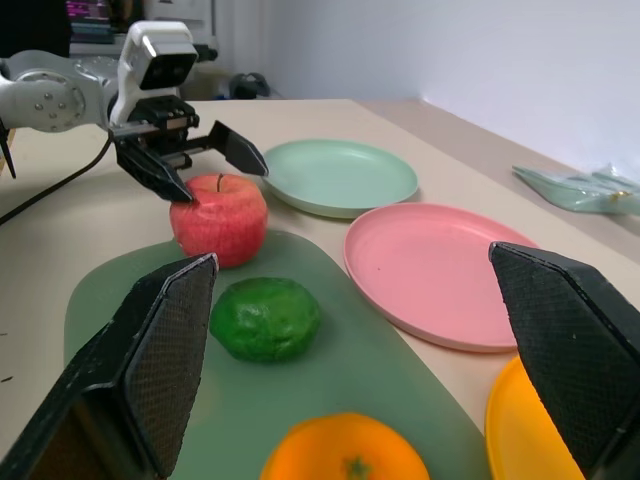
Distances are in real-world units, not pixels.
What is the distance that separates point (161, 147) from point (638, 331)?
33.6 centimetres

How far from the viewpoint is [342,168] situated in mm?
523

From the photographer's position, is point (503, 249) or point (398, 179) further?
point (398, 179)

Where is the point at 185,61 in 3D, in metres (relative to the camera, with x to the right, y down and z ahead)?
(-0.100, -0.137, 0.301)

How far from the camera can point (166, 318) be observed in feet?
0.228

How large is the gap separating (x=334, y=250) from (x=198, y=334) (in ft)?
0.929

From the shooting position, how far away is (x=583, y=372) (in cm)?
6.8

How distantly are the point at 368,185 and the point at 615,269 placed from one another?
10.68 inches

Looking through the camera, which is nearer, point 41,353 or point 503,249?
point 503,249

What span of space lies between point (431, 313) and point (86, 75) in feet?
1.120

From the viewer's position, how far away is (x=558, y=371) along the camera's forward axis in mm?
74

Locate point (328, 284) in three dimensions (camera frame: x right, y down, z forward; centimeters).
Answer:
(1.1, 3.7, 32.3)

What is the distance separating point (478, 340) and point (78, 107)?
1.222ft

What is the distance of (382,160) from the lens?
21.14 inches

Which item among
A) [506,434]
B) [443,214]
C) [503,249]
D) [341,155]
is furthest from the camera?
[341,155]

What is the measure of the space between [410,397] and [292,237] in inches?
7.24

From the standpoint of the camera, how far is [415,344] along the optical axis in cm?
28.2

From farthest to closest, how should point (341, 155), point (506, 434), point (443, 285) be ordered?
point (341, 155) → point (443, 285) → point (506, 434)

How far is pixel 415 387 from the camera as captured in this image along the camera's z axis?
0.250 meters

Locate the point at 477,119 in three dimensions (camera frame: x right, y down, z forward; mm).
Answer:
(310, -229, 747)

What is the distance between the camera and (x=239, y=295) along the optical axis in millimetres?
237

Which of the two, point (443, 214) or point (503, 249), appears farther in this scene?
point (443, 214)

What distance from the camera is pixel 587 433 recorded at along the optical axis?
6.7 centimetres
